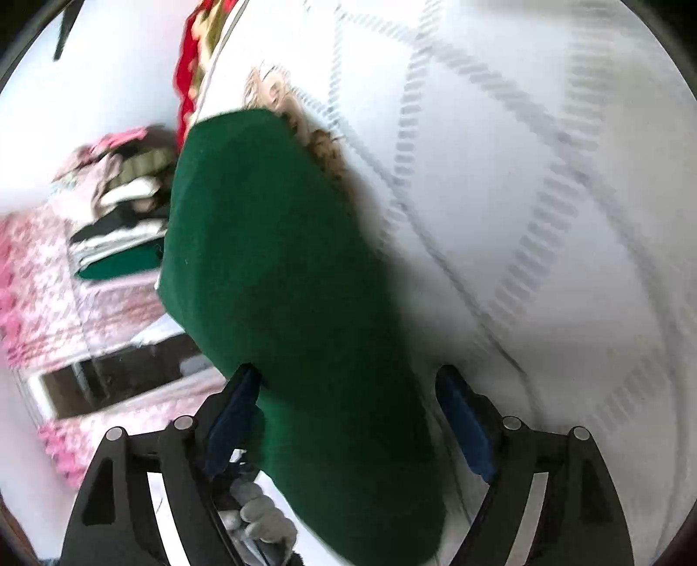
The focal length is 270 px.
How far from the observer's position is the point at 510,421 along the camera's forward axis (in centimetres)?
6.8

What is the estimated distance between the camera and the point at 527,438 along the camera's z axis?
58 mm

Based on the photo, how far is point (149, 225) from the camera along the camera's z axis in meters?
1.54

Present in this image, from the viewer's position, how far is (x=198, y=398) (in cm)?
203.4

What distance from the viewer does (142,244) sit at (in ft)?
5.24

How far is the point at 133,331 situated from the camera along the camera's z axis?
1.86 metres
